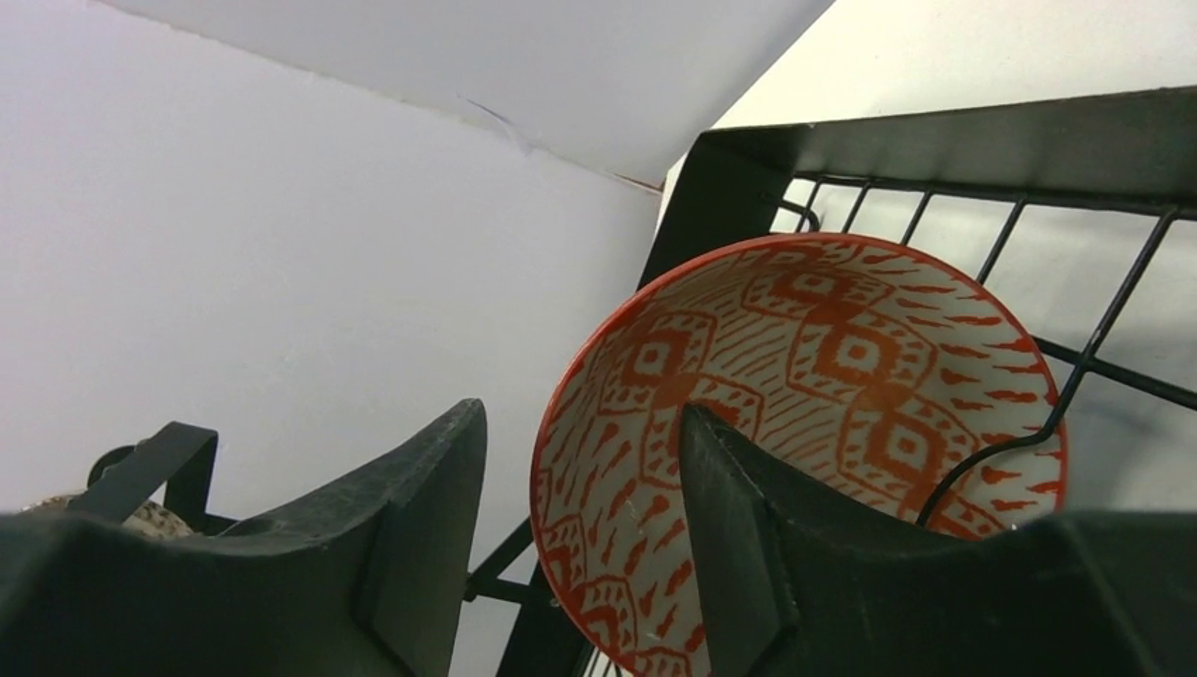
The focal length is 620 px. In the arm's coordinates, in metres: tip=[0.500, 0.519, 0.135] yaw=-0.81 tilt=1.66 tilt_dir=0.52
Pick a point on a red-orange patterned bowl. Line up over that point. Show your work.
Red-orange patterned bowl: pixel (791, 367)
Where the gripper would land: (635, 428)
Error right in the image ≈ 0.026 m
Error up in the image ≈ 0.008 m
Image right, in the arm's axes = (cos(yaw), sin(yaw)) = (cos(-0.81), sin(-0.81)) = (0.689, -0.724)
Image up, in the arm's axes = (-sin(yaw), cos(yaw)) = (0.724, 0.689)
Move = error right · image right + error up · image up = 0.026 · (0.689, -0.724) + 0.008 · (0.724, 0.689) = (0.024, -0.013) m
Target = tip + move = (0.500, 0.519) + (0.024, -0.013) = (0.524, 0.506) m
Length of the move = √(0.024² + (-0.013)²) = 0.027 m
Lined up already (within 0.02 m)? 0.027 ≥ 0.02, so no
